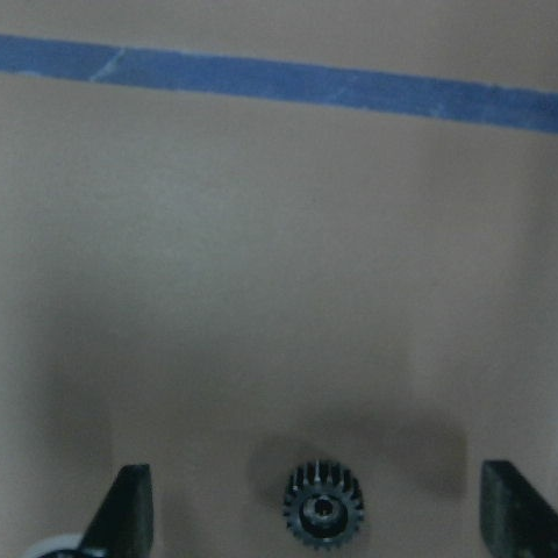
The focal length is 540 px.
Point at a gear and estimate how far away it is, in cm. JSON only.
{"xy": [322, 505], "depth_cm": 14.7}
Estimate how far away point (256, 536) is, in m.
0.15
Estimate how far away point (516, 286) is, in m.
0.14
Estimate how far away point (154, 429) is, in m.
0.15
